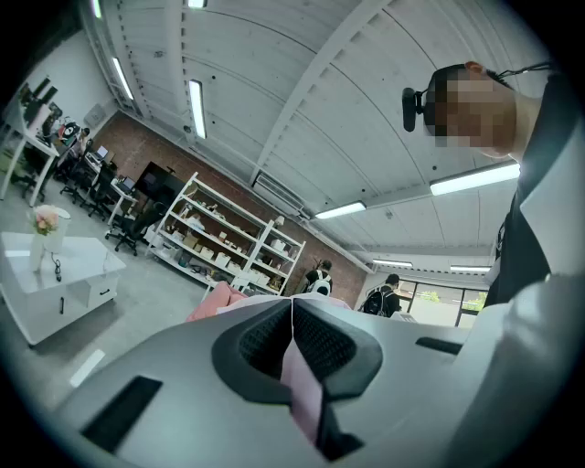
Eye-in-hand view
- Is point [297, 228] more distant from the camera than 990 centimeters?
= no
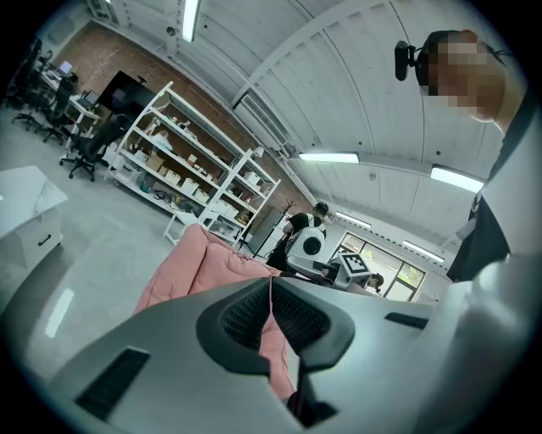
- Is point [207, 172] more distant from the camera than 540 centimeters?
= no
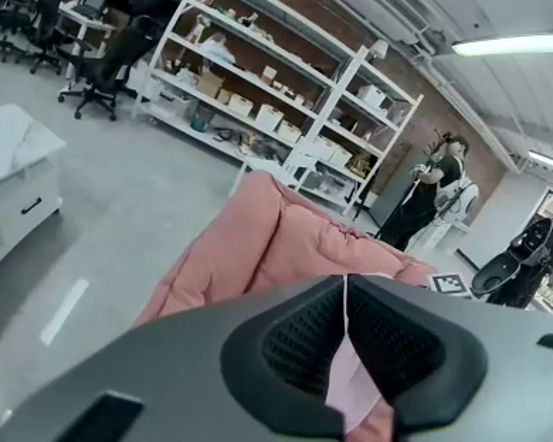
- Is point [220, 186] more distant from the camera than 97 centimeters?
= yes
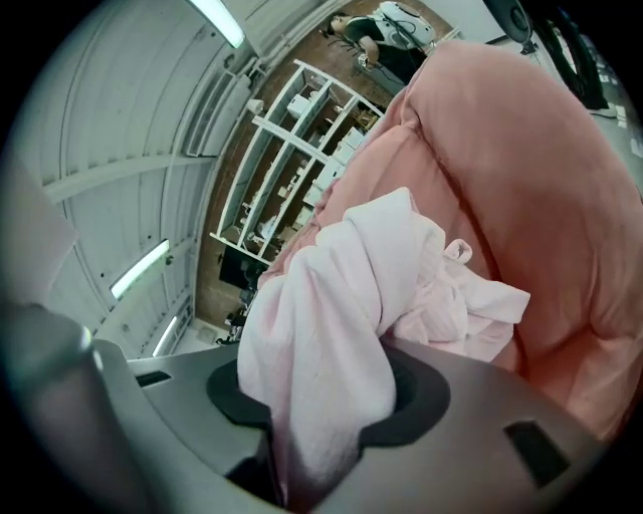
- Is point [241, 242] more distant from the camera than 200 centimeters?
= yes
